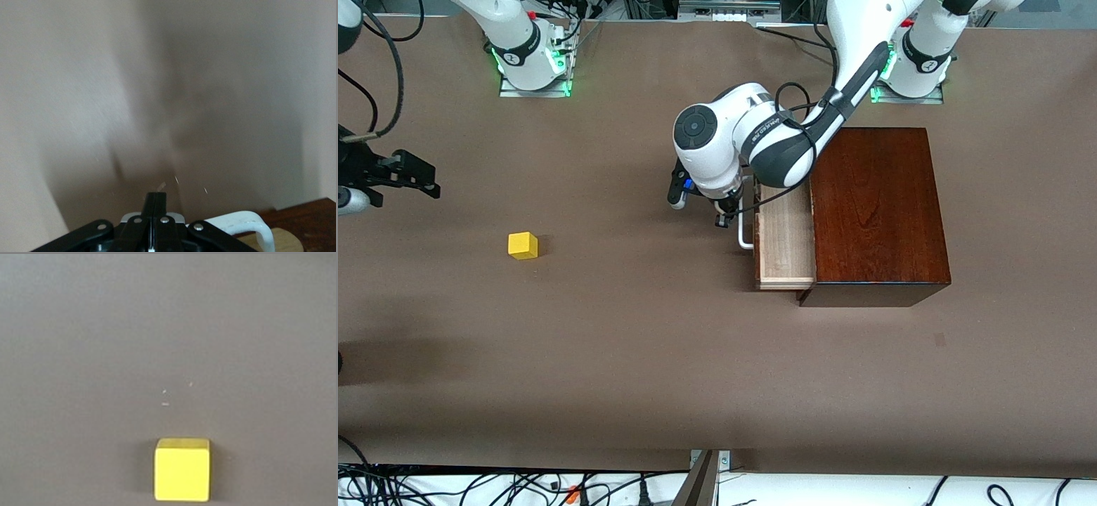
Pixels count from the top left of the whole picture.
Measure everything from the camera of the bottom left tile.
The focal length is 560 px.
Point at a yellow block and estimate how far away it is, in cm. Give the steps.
Position in the image: (182, 470)
Edges: (153, 469), (211, 469)
Size in the image = 211 - 153 = 58 px
True size ≈ 5.1 cm
Depth = focal length * true size / size in the image = 560 * 5.1 / 58 = 49.2 cm
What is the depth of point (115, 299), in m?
0.54
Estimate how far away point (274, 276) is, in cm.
52.6
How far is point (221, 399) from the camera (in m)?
0.55
